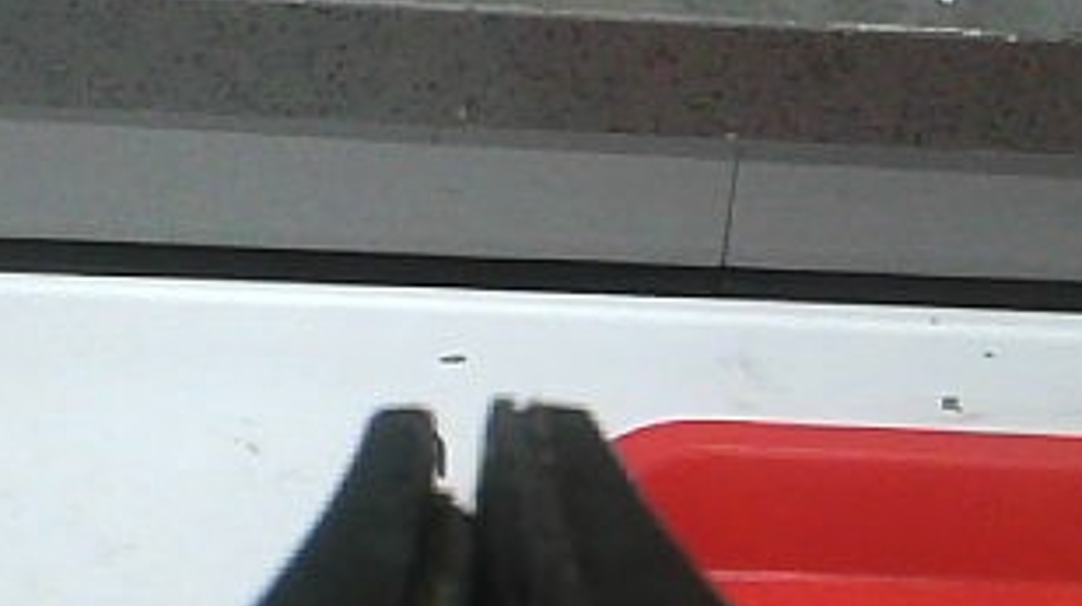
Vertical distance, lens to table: 25.8 cm
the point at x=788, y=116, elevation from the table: 6.6 cm
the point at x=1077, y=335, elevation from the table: 0.0 cm
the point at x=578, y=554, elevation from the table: 20.0 cm
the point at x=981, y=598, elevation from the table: 0.0 cm
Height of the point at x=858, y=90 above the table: 7.6 cm
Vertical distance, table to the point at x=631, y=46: 8.7 cm
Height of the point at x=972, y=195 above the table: 3.8 cm
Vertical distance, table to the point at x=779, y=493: 2.2 cm
